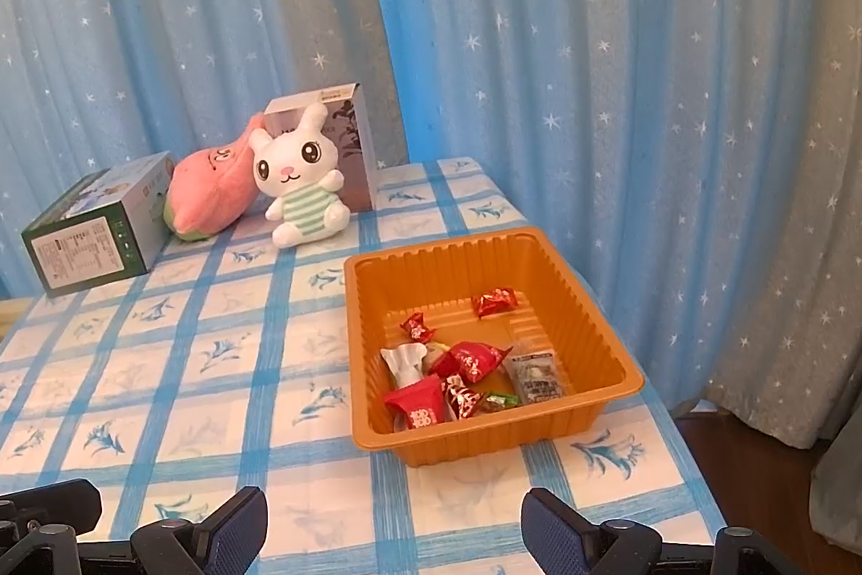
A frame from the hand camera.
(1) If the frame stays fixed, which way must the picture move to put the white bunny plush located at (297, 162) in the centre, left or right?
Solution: right
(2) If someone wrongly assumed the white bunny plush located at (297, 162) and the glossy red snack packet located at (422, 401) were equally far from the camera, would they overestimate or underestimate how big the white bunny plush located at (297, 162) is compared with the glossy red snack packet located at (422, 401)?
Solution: underestimate
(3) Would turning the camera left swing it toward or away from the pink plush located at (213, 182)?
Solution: toward
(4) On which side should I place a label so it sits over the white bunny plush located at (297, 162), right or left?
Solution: left
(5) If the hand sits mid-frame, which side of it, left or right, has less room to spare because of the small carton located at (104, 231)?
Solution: left
